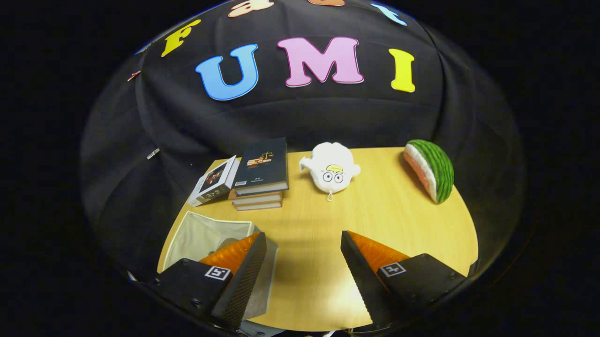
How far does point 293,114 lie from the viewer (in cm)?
66.7

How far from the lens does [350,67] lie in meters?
0.491

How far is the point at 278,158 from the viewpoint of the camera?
0.505 metres

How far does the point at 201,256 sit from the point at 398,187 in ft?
2.208

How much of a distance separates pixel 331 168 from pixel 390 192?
23.4 cm

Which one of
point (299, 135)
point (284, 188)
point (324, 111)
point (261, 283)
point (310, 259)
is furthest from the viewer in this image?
point (299, 135)

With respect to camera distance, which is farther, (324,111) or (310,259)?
(324,111)

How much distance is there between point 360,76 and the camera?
20.38 inches

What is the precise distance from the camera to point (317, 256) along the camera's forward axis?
0.341 m

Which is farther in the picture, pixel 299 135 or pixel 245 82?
pixel 299 135

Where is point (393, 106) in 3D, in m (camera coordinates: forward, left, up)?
(0.615, -0.455, 0.396)

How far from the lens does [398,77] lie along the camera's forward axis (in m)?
0.491

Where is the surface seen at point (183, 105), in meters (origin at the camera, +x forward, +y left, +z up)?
(0.556, 0.661, 0.433)

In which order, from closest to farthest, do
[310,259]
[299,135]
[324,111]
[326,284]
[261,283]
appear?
[261,283], [326,284], [310,259], [324,111], [299,135]

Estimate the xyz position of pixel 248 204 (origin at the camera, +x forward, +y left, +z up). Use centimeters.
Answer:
(46.4, 17.8, -11.0)

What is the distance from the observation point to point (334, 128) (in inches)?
28.28

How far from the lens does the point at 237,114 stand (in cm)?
65.2

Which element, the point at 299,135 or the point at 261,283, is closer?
the point at 261,283

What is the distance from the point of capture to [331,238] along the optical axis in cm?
37.8

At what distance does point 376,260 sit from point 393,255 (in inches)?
0.60

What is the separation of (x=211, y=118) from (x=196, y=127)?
0.121m

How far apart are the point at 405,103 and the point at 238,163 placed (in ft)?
2.873

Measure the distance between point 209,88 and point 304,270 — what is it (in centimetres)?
91.6
